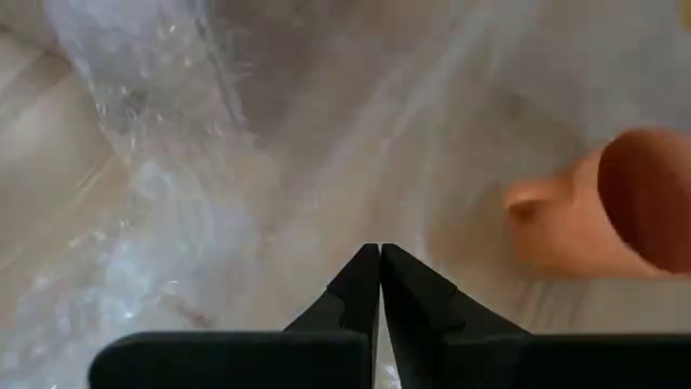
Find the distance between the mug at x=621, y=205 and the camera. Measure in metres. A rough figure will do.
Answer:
0.26
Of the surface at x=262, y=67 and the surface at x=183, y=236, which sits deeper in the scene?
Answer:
surface at x=262, y=67
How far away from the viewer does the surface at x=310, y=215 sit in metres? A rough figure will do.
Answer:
0.27
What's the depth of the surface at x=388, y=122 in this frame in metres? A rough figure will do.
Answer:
0.30
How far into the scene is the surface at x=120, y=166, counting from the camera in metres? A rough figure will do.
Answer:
0.25
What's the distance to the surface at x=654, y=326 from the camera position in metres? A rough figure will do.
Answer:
0.28
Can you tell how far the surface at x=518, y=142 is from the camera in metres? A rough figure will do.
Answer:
0.32
